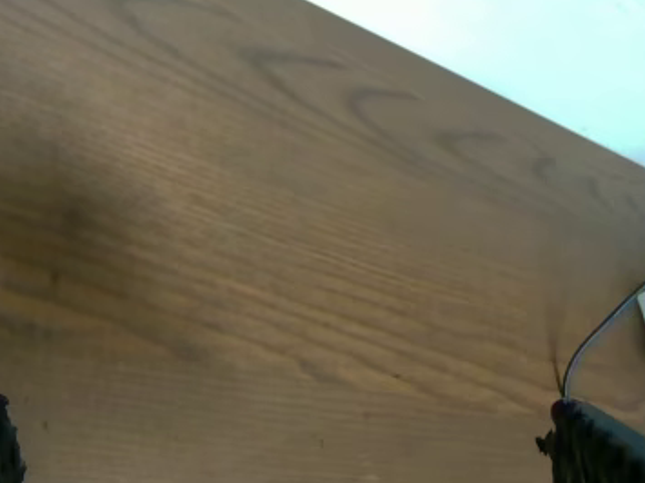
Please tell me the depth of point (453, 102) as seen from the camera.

Depth: 23.8 inches.

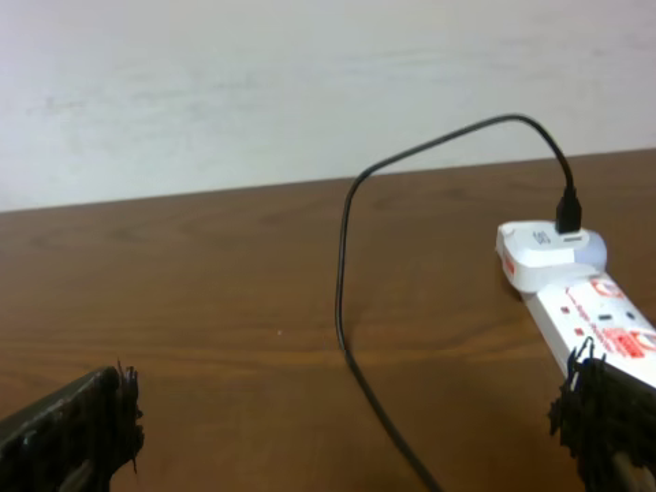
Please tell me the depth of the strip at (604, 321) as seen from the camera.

Depth: 11.7 inches.

